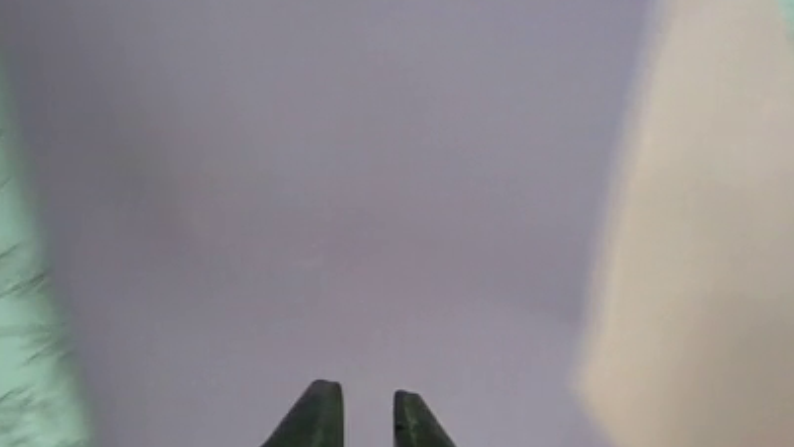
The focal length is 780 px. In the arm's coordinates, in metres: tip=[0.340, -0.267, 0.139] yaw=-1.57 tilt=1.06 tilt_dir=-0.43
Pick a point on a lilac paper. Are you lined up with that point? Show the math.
Lilac paper: pixel (320, 64)
Going straight down, the gripper lands at: (146, 375)
Gap right in the picture: about 0.059 m
Gap up in the picture: about 0.111 m
Picture right, in the arm's axes = (cos(yaw), sin(yaw)) = (cos(-1.57), sin(-1.57)) = (0.001, -1.000)
Picture up, in the arm's axes = (-sin(yaw), cos(yaw)) = (1.000, 0.001)
Move = gap right * picture right + gap up * picture up = 0.059 * (0.001, -1.000) + 0.111 * (1.000, 0.001) = (0.111, -0.059) m
New position = tip + move = (0.340, -0.267) + (0.111, -0.059) = (0.451, -0.326) m
Length of the move = sqrt(0.111^2 + (-0.059)^2) = 0.126 m
Lined up (within 0.02 m)? 0.126 >= 0.02, so no
